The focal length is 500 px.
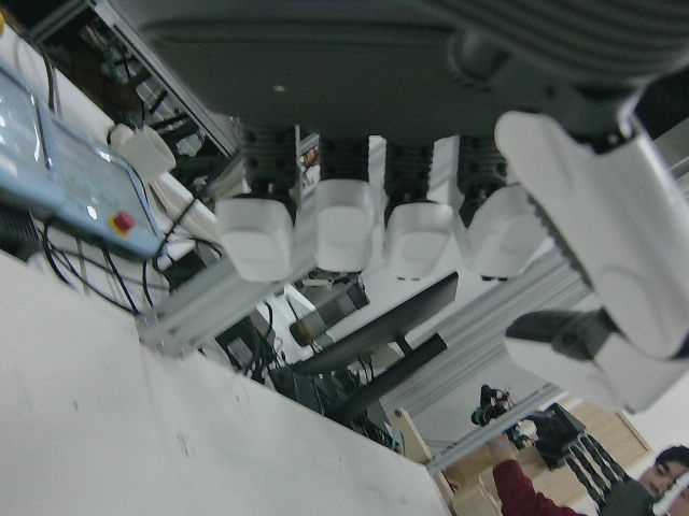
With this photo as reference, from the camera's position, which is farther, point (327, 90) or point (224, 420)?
point (224, 420)

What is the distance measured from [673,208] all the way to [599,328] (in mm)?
36

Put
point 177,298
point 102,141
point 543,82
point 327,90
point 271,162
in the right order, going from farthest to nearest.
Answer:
point 102,141 > point 177,298 > point 271,162 > point 327,90 > point 543,82

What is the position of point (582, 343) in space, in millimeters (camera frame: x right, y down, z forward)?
(52, 19, 109)

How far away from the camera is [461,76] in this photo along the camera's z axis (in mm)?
80

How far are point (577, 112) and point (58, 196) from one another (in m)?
0.535

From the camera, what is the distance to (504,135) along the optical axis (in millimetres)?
80

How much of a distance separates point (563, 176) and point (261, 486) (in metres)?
0.564

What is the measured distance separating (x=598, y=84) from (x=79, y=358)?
0.440 m

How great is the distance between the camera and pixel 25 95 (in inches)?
22.66

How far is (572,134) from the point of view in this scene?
0.073 metres

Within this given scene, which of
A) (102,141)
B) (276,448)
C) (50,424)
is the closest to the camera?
(50,424)

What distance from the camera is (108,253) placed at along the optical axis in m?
0.712

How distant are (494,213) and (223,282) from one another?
40.4 centimetres

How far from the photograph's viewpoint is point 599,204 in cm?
7.4

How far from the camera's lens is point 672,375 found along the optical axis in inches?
3.56

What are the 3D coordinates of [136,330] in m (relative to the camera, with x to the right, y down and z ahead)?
(-0.216, 0.077, 0.510)

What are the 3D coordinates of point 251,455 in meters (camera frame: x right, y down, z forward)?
(-0.110, 0.231, 0.576)

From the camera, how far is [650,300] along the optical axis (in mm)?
79

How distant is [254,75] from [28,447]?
333mm

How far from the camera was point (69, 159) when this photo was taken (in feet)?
2.293

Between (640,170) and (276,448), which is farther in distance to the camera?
(276,448)

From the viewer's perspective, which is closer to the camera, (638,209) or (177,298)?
(638,209)
